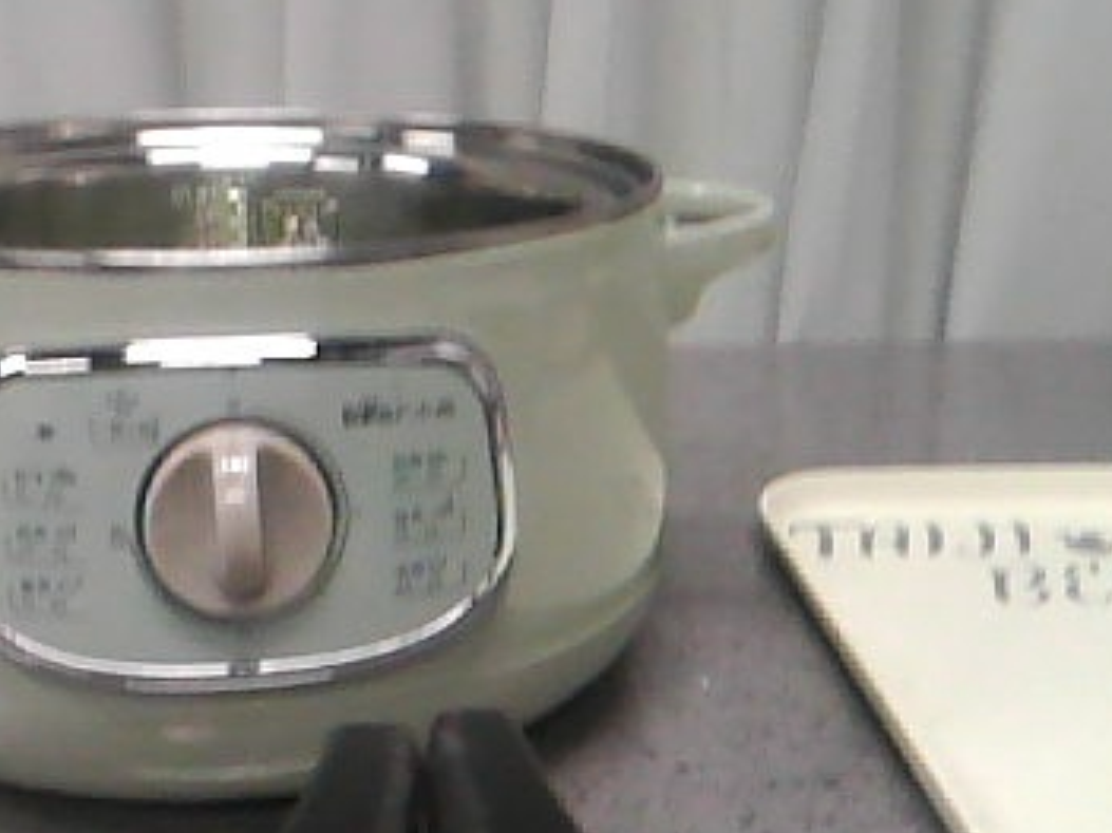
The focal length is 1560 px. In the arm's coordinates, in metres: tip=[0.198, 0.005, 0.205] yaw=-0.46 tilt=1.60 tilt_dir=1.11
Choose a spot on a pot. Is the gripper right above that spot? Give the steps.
Pot: pixel (204, 438)
Where the gripper would land: below the picture
Offset right in the picture ≈ -0.038 m
Offset up in the picture ≈ 0.196 m
Picture right, in the arm's axes = (cos(yaw), sin(yaw)) = (cos(-0.46), sin(-0.46)) = (0.896, -0.444)
Picture up, in the arm's axes = (-sin(yaw), cos(yaw)) = (0.444, 0.896)
Move = offset right × picture right + offset up × picture up = -0.038 × (0.896, -0.444) + 0.196 × (0.444, 0.896) = (0.053, 0.192) m
Goal = tip + move = (0.198, 0.005) + (0.053, 0.192) = (0.251, 0.197) m
Distance to move = √(0.053² + 0.192²) = 0.199 m
Lined up (within 0.02 m)? 0.199 ≥ 0.02, so no
